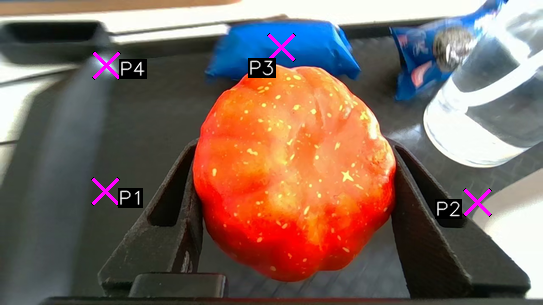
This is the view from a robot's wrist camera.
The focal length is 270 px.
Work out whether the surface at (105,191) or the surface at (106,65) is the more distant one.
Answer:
The surface at (106,65).
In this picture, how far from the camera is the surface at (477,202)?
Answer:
Approx. 18.3 cm.
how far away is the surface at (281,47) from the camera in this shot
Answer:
Approx. 20.5 cm.
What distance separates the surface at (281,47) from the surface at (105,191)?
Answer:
Approx. 16.5 cm.
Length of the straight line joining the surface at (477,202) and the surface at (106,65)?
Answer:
Approx. 31.5 cm.
